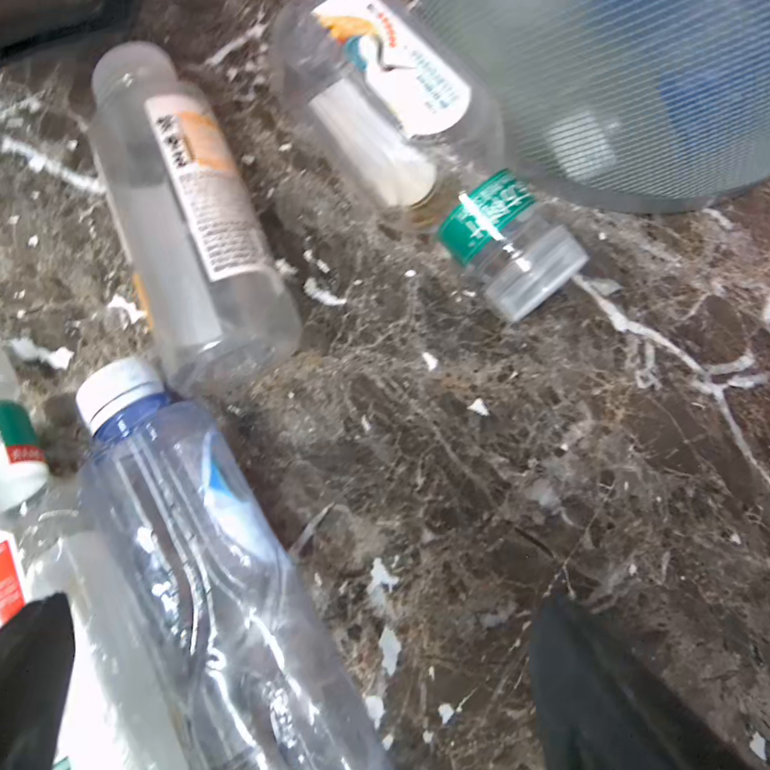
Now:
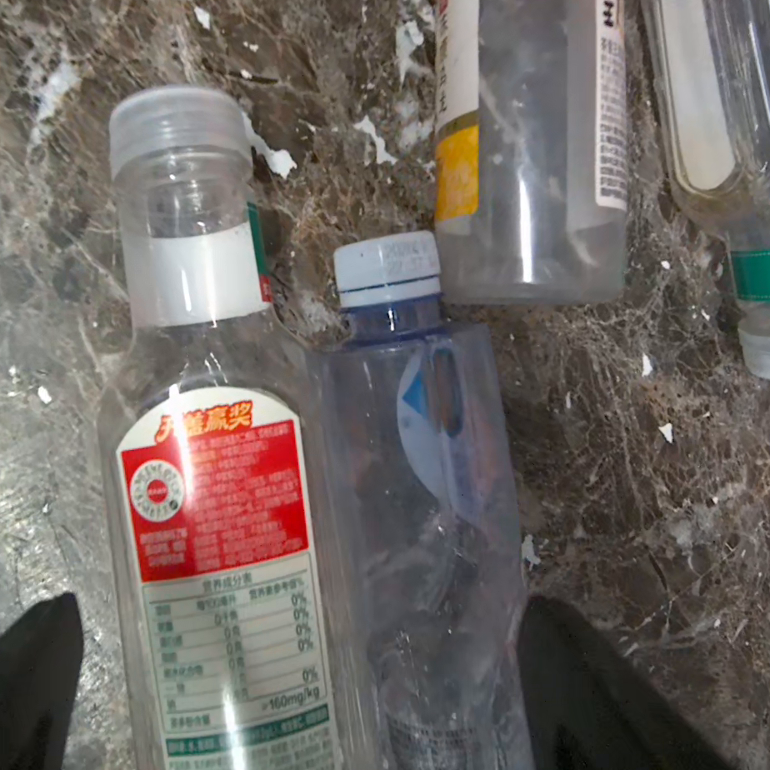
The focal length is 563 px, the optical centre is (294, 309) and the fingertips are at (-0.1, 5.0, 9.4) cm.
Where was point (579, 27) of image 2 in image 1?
[165, 179]
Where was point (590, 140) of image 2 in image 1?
[195, 241]
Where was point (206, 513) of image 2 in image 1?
out of view
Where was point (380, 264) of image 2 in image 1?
[94, 394]
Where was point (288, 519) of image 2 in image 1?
[12, 614]
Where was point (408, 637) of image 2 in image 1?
[205, 674]
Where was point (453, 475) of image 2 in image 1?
[185, 518]
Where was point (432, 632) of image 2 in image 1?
[215, 661]
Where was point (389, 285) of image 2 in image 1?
[108, 404]
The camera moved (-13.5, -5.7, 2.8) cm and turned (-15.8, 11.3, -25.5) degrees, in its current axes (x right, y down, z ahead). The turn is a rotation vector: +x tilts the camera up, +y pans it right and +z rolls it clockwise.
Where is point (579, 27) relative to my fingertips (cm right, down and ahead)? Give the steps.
Match in image 1: (165, 179)
Lens distortion: small
Corrected for the turn = (165, 179) rotated by (15.8, -11.3, 25.5) degrees = (142, -91)
Parallax in x = 142 − 579 = -437 px
Pixels from centre = 142 − 294 = -152 px
Depth = (focal length × move right − pixels from centre × move ahead) / parallax = (563 × (-13.5) − (-152) × 2.8) / (-437) = (-7600.5 − (-425.6)) / (-437) = -7174.9 / (-437) = 16.4 cm
Right of the camera ≈ 8.3 cm
Down from the camera ≈ -7.7 cm
Offset = (right, down, depth) − fingertips = (8.3, -7.7, 16.4) − (-0.1, 5.0, 9.4) = (8.4, -12.7, 7.0) cm
Between the fingers? no
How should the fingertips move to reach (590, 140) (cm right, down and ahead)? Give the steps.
Match in image 1: (195, 241)
Lens distortion: small
Corrected for the turn = (195, 241) rotated by (15.8, -11.3, 25.5) degrees = (147, 1)
Parallax in x = 147 − 590 = -443 px
Pixels from centre = 147 − 294 = -147 px
Depth = (focal length × move right − pixels from centre × move ahead) / parallax = (563 × (-13.5) − (-147) × 2.8) / (-443) = (-7600.5 − (-411.6)) / (-443) = -7188.9 / (-443) = 16.2 cm
Right of the camera ≈ 8.5 cm
Down from the camera ≈ -4.6 cm
Offset = (right, down, depth) − fingertips = (8.5, -4.6, 16.2) − (-0.1, 5.0, 9.4) = (8.6, -9.6, 6.8) cm
Between the fingers? no
